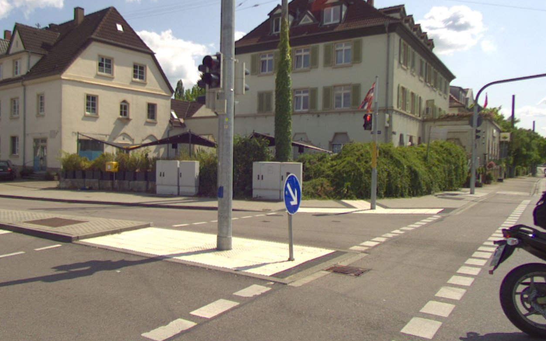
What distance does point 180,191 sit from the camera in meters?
18.8

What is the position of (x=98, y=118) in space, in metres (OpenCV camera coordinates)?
(-12.85, -3.78, 30.81)

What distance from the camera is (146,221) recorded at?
10.4 metres

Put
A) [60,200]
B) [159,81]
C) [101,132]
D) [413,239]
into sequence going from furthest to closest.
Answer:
[159,81] → [101,132] → [60,200] → [413,239]

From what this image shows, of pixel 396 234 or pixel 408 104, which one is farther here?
pixel 408 104

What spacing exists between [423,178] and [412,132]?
51.9 feet

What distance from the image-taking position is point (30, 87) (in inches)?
1201

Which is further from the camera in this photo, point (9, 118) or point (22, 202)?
point (9, 118)

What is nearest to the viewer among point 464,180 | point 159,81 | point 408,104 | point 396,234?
point 396,234

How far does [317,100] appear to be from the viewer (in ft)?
105

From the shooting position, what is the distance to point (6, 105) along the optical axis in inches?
1284

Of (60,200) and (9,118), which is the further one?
(9,118)

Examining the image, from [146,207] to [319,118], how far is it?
19351mm

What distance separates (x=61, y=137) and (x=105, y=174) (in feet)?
33.0

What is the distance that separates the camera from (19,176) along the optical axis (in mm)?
31429

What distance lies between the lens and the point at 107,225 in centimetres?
863

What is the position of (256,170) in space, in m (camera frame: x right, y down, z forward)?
(-0.71, 0.02, 17.78)

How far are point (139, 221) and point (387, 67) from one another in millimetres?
23348

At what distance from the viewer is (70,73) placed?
94.2 feet

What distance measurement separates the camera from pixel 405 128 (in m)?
32.7

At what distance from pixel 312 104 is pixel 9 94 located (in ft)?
78.4

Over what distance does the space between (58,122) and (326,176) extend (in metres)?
19.8

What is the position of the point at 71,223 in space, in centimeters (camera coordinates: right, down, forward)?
(-431, 112, 888)
